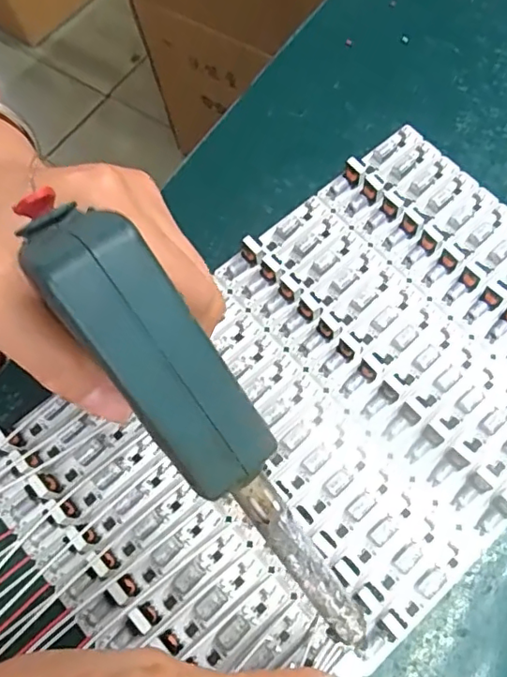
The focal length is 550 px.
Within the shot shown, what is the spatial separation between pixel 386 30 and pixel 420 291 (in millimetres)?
193

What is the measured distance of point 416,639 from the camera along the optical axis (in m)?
0.223

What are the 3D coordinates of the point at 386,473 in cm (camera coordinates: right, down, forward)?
(6.4, 6.5, 25.1)

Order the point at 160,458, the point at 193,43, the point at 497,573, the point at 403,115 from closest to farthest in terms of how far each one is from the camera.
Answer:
the point at 497,573 → the point at 160,458 → the point at 403,115 → the point at 193,43

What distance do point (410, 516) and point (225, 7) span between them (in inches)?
29.90

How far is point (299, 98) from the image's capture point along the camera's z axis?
347 millimetres

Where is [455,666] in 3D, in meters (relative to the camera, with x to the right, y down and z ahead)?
(0.086, 0.140, 0.217)

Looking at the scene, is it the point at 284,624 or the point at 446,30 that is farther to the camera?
the point at 446,30

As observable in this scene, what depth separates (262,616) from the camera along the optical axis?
0.233m

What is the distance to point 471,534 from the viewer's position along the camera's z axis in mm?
235

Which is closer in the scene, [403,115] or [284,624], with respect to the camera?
[284,624]

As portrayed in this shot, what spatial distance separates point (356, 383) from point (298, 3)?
1.924 feet

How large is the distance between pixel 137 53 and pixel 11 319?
1.445 metres

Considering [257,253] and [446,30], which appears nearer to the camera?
[257,253]

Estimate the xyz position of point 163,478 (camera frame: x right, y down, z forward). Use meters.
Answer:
(-0.041, 0.067, 0.263)

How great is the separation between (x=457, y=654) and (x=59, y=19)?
1628 millimetres

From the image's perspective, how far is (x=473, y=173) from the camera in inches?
12.30

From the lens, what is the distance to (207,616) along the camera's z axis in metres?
0.231

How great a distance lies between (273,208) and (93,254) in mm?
193

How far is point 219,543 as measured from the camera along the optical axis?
0.812 ft

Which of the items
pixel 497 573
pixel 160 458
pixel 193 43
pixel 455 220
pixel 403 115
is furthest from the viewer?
pixel 193 43

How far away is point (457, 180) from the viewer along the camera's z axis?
0.311 metres

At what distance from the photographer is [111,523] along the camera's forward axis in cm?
25.8
